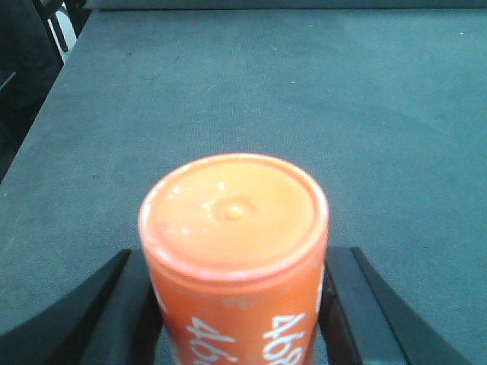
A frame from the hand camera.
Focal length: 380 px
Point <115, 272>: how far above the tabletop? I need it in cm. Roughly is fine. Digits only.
29
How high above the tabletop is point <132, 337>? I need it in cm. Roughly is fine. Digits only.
30
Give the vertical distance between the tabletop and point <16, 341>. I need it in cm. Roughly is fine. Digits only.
31
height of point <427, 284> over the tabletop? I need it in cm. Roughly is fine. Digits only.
0
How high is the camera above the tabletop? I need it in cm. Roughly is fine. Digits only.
39
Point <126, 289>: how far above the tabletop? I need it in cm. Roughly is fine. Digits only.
30
